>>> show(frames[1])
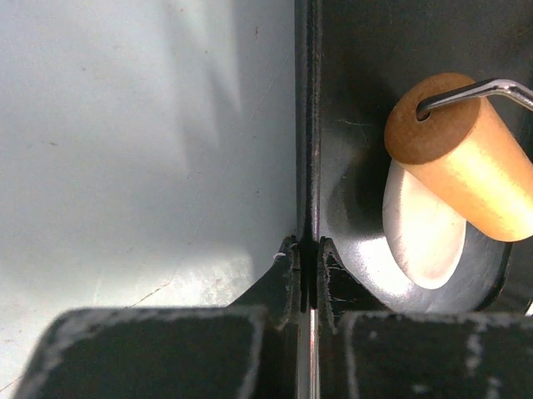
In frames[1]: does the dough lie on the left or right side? right
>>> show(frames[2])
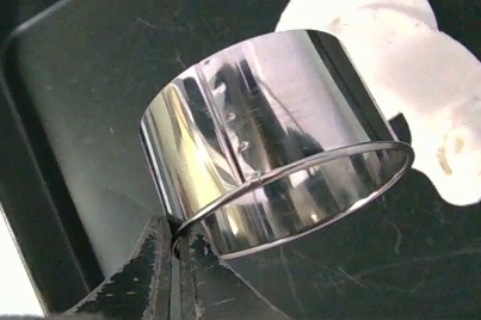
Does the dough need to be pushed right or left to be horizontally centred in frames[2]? left
